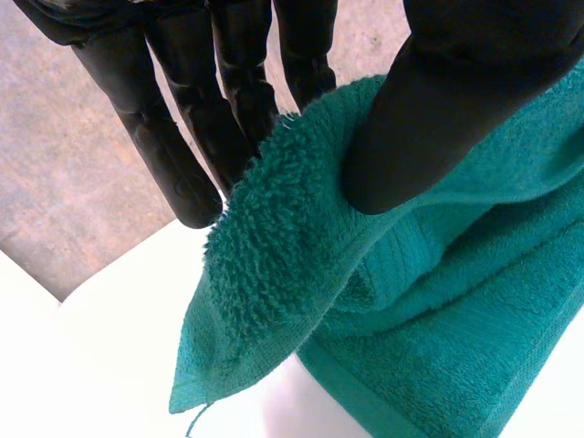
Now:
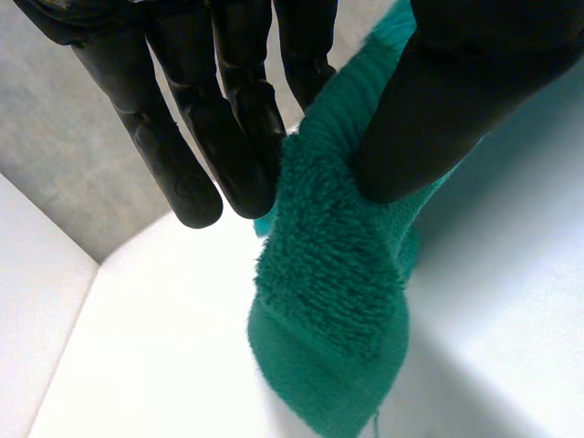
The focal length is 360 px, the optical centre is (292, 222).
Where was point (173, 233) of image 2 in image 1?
[139, 270]
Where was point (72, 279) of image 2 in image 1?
[30, 320]
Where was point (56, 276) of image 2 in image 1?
[11, 319]
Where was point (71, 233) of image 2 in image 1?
[31, 270]
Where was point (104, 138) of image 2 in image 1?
[69, 173]
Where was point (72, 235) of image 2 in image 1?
[32, 272]
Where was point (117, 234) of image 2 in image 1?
[80, 269]
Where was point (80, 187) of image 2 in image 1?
[42, 223]
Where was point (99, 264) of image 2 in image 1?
[60, 301]
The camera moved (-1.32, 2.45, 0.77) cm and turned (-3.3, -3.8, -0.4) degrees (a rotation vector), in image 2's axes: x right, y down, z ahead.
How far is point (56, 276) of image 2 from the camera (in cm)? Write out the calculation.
Same point in image 1: (11, 319)
Lens distortion: small
Corrected for the turn = (11, 319) rotated by (3.3, 3.8, 0.4) degrees = (50, 291)
Shift in y = 291 - 276 = 15 px
Pixels from centre = 291 - 222 = 69 px
Depth = (focal length * move down - pixels from centre * move ahead) / shift = (360 * 2.45 - 69 * 0.77) / 15 = (882 - 53.13) / 15 = 828.87 / 15 = 55.3 cm
